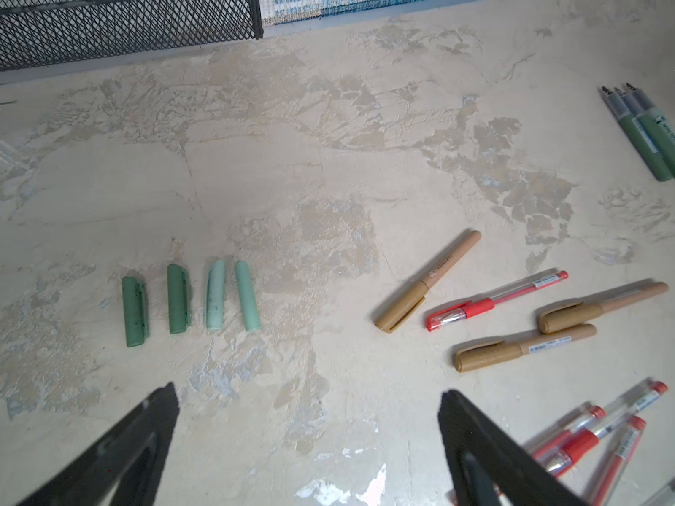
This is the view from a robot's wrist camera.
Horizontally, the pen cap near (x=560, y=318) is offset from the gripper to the right.
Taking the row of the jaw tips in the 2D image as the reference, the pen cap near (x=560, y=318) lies above it.
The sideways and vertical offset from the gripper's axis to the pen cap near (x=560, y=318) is 23.3 centimeters to the right and 8.4 centimeters down.
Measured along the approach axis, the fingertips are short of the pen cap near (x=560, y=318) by 13.7 centimeters.
